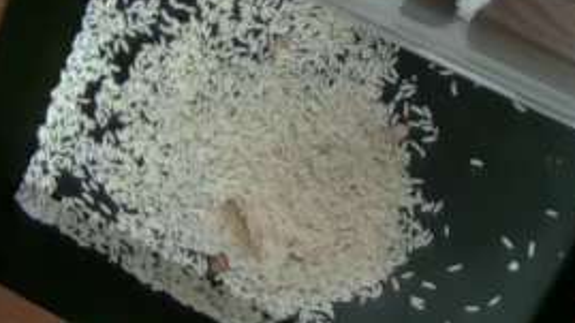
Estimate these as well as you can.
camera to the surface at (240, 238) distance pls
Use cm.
34.3 centimetres

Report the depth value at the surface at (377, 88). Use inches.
12.1 inches

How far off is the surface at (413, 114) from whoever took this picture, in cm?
30.3 centimetres

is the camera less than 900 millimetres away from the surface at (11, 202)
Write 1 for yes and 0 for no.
1

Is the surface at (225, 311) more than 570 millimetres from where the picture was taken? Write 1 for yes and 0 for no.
0

